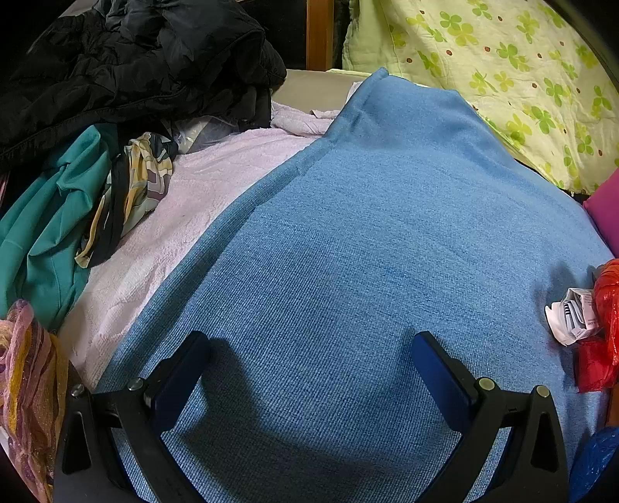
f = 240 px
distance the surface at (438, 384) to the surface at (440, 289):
68 mm
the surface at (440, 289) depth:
128 mm
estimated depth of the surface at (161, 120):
239 mm
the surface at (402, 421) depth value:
82 mm
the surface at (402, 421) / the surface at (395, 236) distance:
117 mm
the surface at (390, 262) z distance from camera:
141 mm
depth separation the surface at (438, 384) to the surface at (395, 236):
81 mm
